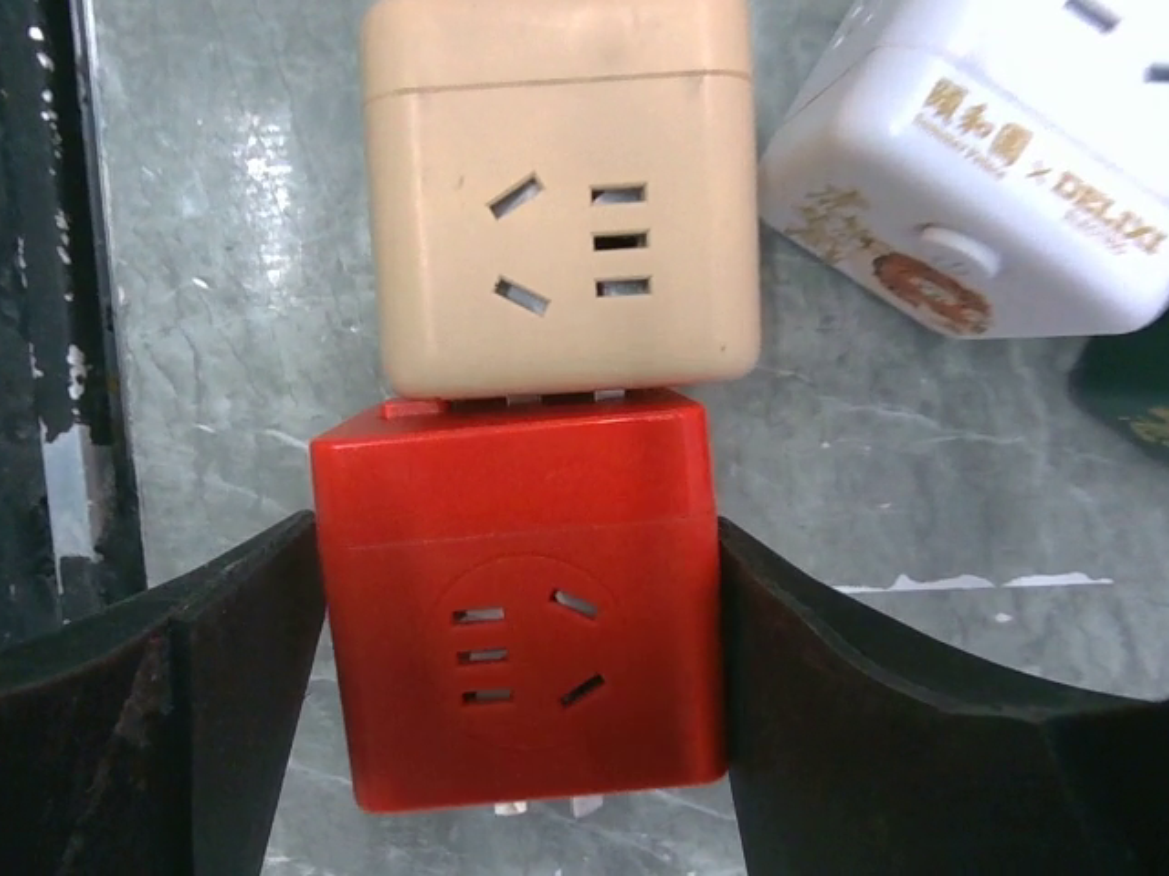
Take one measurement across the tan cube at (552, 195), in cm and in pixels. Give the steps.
Physical size ≈ 5.4 cm
Edge pixels: (371, 200), (754, 190)
Size in pixels = √((754 − 371)² + (200 − 190)²) = 383 px
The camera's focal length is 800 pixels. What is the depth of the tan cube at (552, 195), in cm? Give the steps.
Distance from the camera = focal length × physical size / size in pixels = 800 × 5.4 / 383 = 11.3 cm
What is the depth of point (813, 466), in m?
0.174
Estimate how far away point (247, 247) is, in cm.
16.6
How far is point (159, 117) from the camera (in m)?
0.163
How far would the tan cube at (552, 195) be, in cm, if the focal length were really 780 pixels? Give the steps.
Distance from the camera = focal length × physical size / size in pixels = 780 × 5.4 / 383 = 11.0 cm
